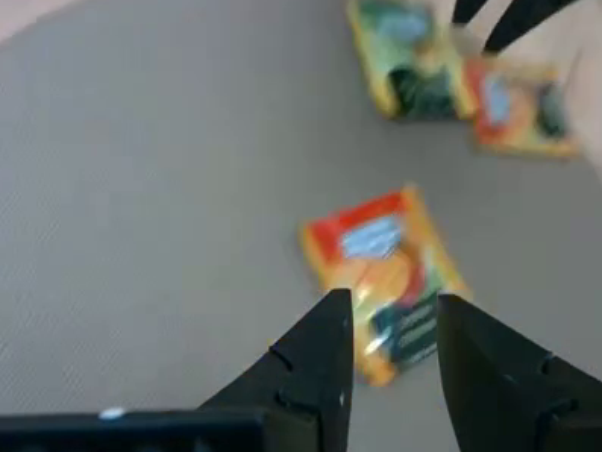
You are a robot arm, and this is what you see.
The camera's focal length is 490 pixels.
Which one is closer up, the spot at pixel <38, 131> or the spot at pixel <391, 72>?
A. the spot at pixel <391, 72>
B. the spot at pixel <38, 131>
-> B.
Which is nearest the camera out of the spot at pixel <344, 332> and the spot at pixel <182, 342>?
A. the spot at pixel <182, 342>
B. the spot at pixel <344, 332>
-> B.
How far does the spot at pixel <425, 436> lie from the point of view of this shot?
A. 9.4 cm
B. 20.4 cm
-> B.
Quick one: depth of the spot at pixel <398, 320>?
A. 21.6 cm
B. 40.5 cm
-> A.
How far does the spot at pixel <182, 342> sit from the spot at pixel <391, 72>?
A. 17.5 cm
B. 77.4 cm
C. 162.7 cm
D. 36.8 cm
-> A.
Give me the range from the camera to the spot at pixel <206, 282>.
A. 61.5 cm
B. 34.9 cm
C. 11.3 cm
D. 19.8 cm
-> D.
